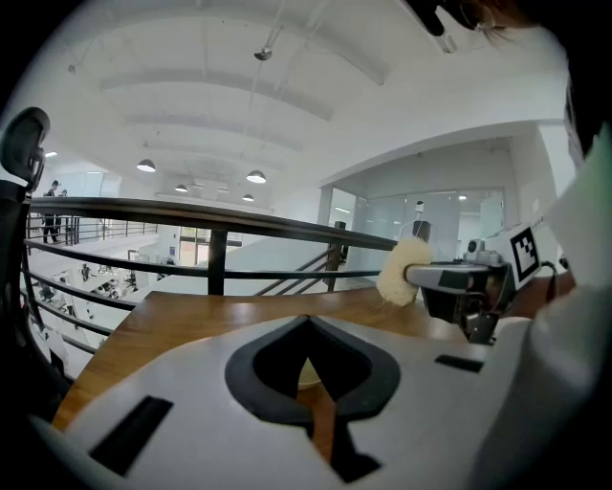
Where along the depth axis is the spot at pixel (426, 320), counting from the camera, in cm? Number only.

42.3

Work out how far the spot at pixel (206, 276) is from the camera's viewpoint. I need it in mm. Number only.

476

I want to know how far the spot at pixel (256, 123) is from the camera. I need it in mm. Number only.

3088

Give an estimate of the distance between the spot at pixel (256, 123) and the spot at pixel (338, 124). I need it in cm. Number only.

219.5

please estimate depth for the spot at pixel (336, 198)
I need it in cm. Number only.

427.2

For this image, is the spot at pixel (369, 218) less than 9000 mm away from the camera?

Yep.

